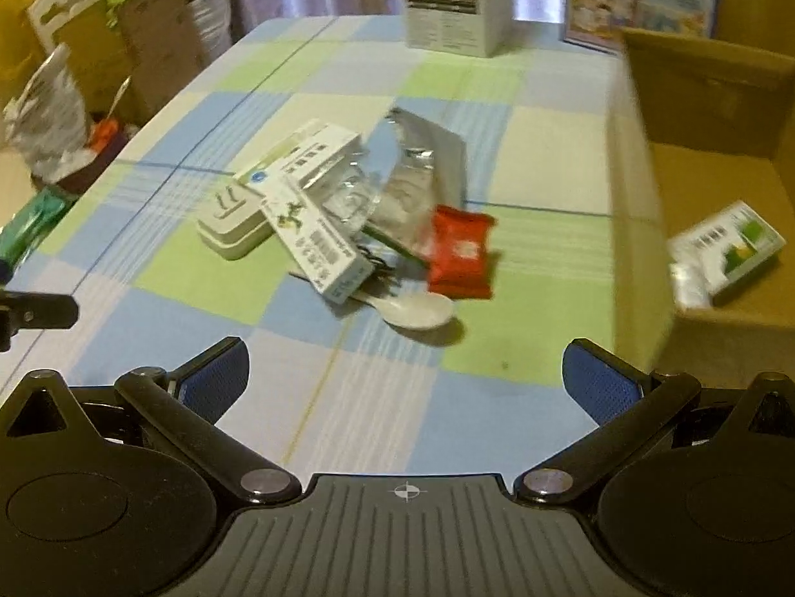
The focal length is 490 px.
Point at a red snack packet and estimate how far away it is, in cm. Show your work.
Location: (463, 255)
Opposite edges: (458, 299), (463, 210)
Size in pixels = √((463 - 458)² + (299 - 210)²) = 89 px
Real size ≈ 6.5 cm
Distance = focal length · real size / size in pixels = 490 · 6.5 / 89 = 35.8 cm
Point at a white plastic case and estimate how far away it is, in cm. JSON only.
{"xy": [234, 226], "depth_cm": 39.1}
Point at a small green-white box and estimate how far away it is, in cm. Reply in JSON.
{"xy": [730, 248], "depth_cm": 30.8}
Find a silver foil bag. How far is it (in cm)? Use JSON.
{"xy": [414, 168], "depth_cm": 37.4}
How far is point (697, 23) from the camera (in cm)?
49.3
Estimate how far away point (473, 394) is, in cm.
29.4
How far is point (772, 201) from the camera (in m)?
0.377
